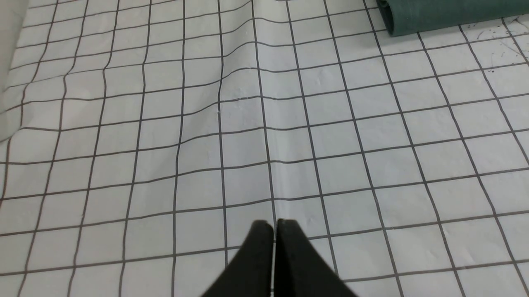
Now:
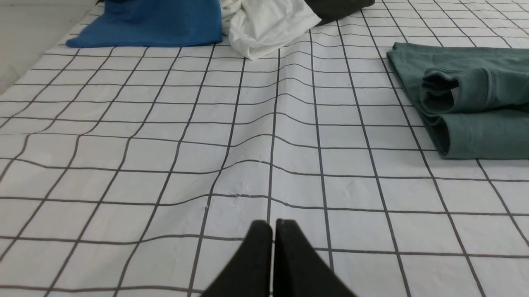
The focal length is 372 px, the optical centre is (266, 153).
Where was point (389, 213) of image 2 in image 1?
[349, 91]
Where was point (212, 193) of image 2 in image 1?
[220, 100]
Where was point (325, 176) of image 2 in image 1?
[300, 70]
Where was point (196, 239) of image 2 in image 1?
[217, 136]
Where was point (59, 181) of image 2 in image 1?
[104, 109]
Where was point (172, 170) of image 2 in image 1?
[184, 86]
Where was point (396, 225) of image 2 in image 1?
[353, 99]
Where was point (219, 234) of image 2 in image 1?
[232, 130]
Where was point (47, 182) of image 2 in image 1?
[95, 112]
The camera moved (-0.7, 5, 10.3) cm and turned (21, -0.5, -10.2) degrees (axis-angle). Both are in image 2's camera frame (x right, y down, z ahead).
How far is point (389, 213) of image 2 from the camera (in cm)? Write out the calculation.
Match in image 1: (349, 91)
Lens distortion: small
Without the rotation = (349, 91) rotated by (-21, 0.5, 10.2) degrees = (351, 245)
Shift in x = 351 − 389 = -38 px
Pixels from centre = 351 − 266 = 85 px
Depth = (focal length × move right − pixels from centre × move ahead) / shift = (372 × (-0.7) − 85 × 10.3) / (-38) = (-260.4 − 875.5) / (-38) = -1135.9 / (-38) = 29.9 cm
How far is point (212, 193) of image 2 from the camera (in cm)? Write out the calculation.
Match in image 1: (220, 100)
Lens distortion: small
Without the rotation = (220, 100) rotated by (-21, 0.5, 10.2) degrees = (221, 230)
Shift in y = 230 − 193 = 37 px
Pixels from centre = 230 − 153 = 77 px
Depth = (focal length × move down − pixels from centre × move ahead) / shift = (372 × 5 − 77 × 10.3) / 37 = (1860 − 793.1) / 37 = 1066.9 / 37 = 28.8 cm
